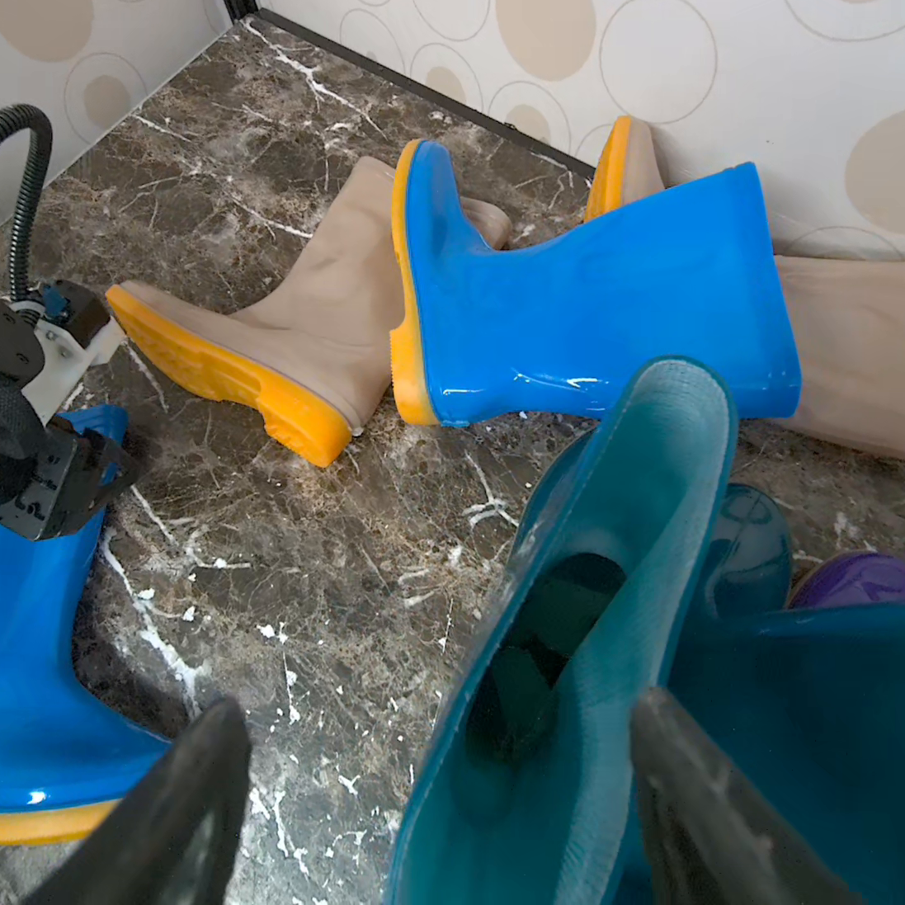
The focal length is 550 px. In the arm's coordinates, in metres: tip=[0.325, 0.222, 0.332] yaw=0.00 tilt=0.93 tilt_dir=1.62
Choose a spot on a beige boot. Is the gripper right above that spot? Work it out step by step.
Beige boot: pixel (294, 356)
Going straight down, the gripper lands at: (469, 709)
Offset right in the image ≈ -0.131 m
Offset up in the image ≈ 0.226 m
Image right, in the arm's axes = (cos(yaw), sin(yaw)) = (cos(0.00), sin(0.00)) = (1.000, 0.000)
Image up, in the arm's axes = (-sin(yaw), cos(yaw)) = (0.000, 1.000)
Move = offset right × image right + offset up × image up = -0.131 × (1.000, 0.000) + 0.226 × (0.000, 1.000) = (-0.131, 0.226) m
New position = tip + move = (0.325, 0.222) + (-0.131, 0.226) = (0.194, 0.448) m
Distance to move = √((-0.131)² + 0.226²) = 0.261 m
Lined up (within 0.02 m)? 0.261 ≥ 0.02, so no
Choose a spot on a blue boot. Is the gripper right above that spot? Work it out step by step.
Blue boot: pixel (530, 329)
Going straight down, the gripper lands at: (469, 709)
Offset right in the image ≈ 0.050 m
Offset up in the image ≈ 0.232 m
Image right, in the arm's axes = (cos(yaw), sin(yaw)) = (cos(0.00), sin(0.00)) = (1.000, 0.000)
Image up, in the arm's axes = (-sin(yaw), cos(yaw)) = (0.000, 1.000)
Move = offset right × image right + offset up × image up = 0.050 × (1.000, 0.000) + 0.232 × (0.000, 1.000) = (0.050, 0.232) m
New position = tip + move = (0.325, 0.222) + (0.050, 0.232) = (0.375, 0.454) m
Distance to move = √(0.050² + 0.232²) = 0.237 m
Lined up (within 0.02 m)? 0.237 ≥ 0.02, so no
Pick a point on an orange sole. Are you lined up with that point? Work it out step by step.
Orange sole: pixel (217, 374)
Going straight down, the gripper lands at: (469, 709)
Offset right in the image ≈ -0.193 m
Offset up in the image ≈ 0.218 m
Image right, in the arm's axes = (cos(yaw), sin(yaw)) = (cos(0.00), sin(0.00)) = (1.000, 0.000)
Image up, in the arm's axes = (-sin(yaw), cos(yaw)) = (0.000, 1.000)
Move = offset right × image right + offset up × image up = -0.193 × (1.000, 0.000) + 0.218 × (0.000, 1.000) = (-0.193, 0.218) m
New position = tip + move = (0.325, 0.222) + (-0.193, 0.218) = (0.132, 0.440) m
Distance to move = √((-0.193)² + 0.218²) = 0.291 m
Lined up (within 0.02 m)? 0.291 ≥ 0.02, so no
